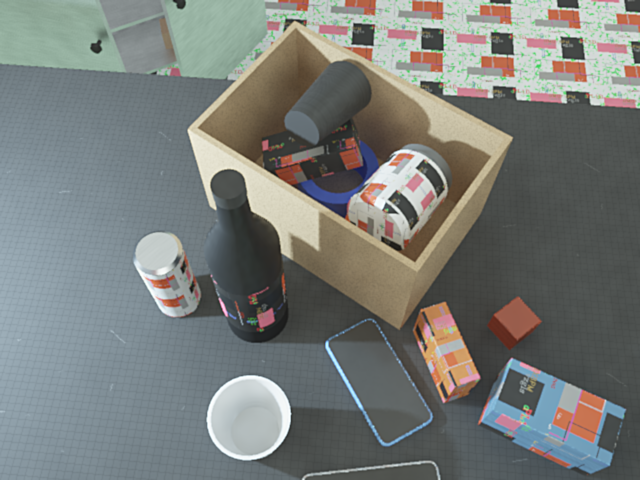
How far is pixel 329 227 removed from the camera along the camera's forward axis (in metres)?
0.714

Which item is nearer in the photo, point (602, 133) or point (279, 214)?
point (279, 214)

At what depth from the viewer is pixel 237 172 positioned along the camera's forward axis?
56.5 cm

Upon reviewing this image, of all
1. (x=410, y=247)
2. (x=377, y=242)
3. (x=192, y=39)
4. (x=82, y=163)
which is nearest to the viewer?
(x=377, y=242)

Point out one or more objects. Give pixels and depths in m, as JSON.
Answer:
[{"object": "box", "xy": [445, 352], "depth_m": 0.730}, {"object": "jar", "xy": [401, 195], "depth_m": 0.720}]

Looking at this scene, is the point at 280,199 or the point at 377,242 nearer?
the point at 377,242

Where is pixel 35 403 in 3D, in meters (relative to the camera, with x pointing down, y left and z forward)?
(0.189, 0.330, 0.777)

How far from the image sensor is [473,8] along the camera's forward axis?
2.150 m

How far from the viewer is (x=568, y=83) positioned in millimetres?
2009

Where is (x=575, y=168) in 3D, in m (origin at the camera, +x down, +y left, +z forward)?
(-0.099, -0.352, 0.924)

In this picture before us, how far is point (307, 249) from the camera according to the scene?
80.1cm

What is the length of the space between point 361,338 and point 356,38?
1491mm

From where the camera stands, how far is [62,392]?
0.783 metres

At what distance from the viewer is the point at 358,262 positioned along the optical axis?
738 millimetres

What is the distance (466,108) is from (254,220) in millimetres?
479

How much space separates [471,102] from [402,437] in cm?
49.5

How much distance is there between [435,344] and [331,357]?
0.432 ft

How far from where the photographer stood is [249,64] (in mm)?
2045
